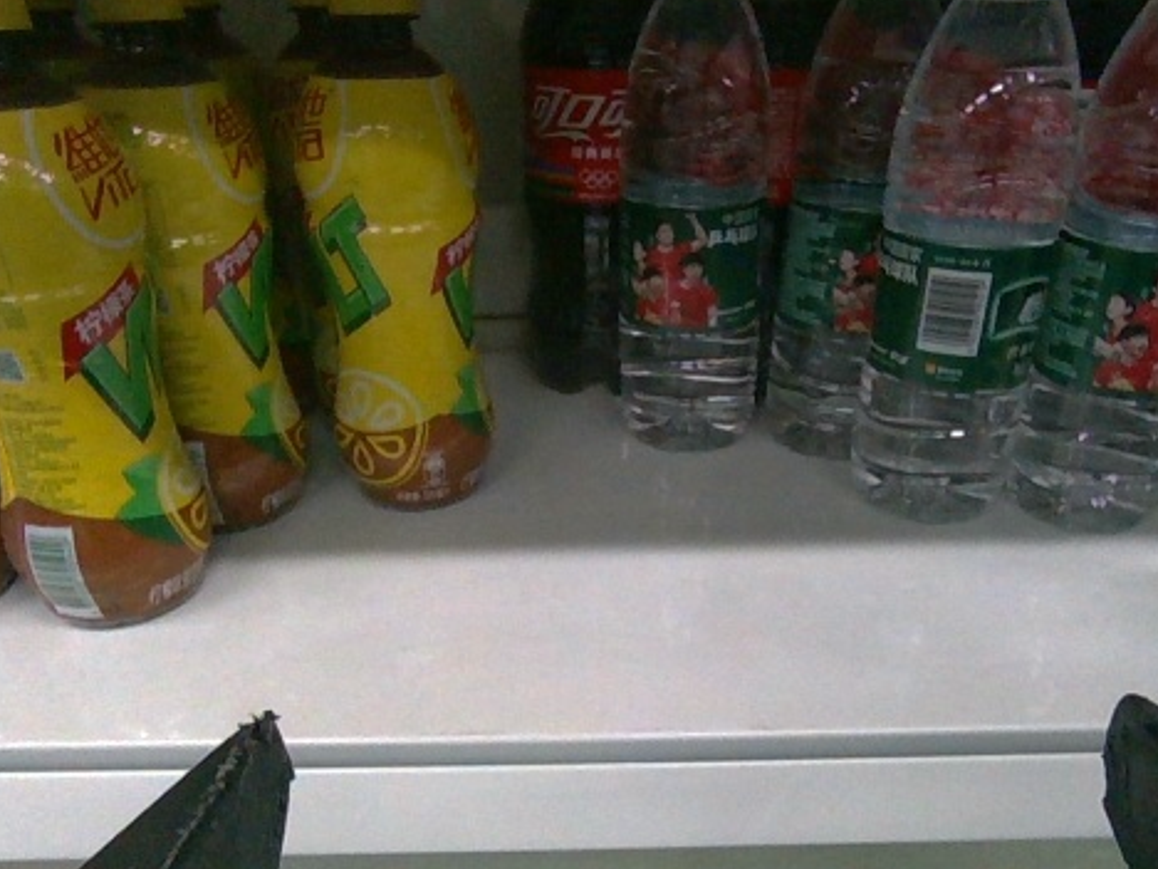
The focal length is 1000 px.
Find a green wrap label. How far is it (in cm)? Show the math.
Location: (956, 305)
Endpoints: (877, 304), (1037, 322)
Size in the image = √((1037 - 877)² + (322 - 304)²) = 161 px
True size ≈ 5.9 cm
Depth = focal length × true size / size in the image = 1000 × 5.9 / 161 = 36.6 cm
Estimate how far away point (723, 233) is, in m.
0.42
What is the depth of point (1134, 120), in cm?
33.5
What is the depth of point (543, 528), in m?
0.41
